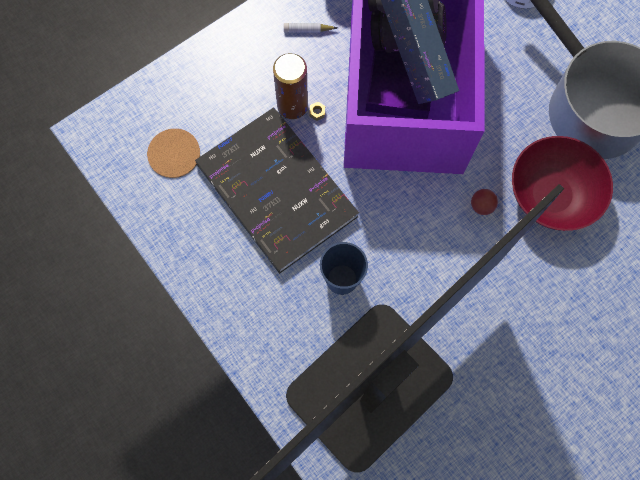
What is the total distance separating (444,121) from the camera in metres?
1.118

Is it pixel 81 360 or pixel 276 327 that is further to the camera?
pixel 81 360

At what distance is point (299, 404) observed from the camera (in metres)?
1.159

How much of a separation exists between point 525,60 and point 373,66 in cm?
26.8

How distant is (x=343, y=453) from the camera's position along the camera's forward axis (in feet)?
3.736

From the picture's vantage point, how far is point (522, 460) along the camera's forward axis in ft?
3.760

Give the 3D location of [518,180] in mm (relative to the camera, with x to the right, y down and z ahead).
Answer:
(323, -97, 1248)

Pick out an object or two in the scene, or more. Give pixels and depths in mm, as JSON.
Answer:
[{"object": "monitor", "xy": [357, 351], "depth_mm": 1182}, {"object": "bowl", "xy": [568, 171], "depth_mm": 1269}]

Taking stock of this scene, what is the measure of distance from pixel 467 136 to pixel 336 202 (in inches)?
9.33

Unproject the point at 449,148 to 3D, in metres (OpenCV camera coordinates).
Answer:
(0.199, -0.141, 1.179)

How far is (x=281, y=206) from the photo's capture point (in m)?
1.237

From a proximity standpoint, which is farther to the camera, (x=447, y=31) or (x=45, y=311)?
(x=45, y=311)

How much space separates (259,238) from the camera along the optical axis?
4.006ft

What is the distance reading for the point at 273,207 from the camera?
4.055 ft

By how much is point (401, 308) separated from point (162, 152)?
0.473 m

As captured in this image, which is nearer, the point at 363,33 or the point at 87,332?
the point at 363,33

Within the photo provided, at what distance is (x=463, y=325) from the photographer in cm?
120.4

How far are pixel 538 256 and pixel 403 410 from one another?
33.3cm
